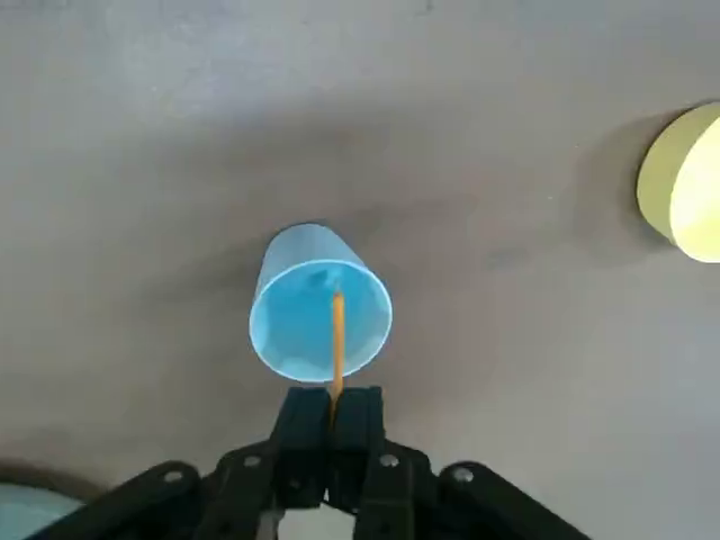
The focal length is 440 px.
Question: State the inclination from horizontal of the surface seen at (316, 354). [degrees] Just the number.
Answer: 85

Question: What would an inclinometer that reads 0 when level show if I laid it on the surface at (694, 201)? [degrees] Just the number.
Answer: 12

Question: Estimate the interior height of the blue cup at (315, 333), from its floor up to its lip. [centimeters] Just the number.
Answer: 8

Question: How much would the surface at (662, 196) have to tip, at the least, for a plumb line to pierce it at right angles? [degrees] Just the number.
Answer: 75

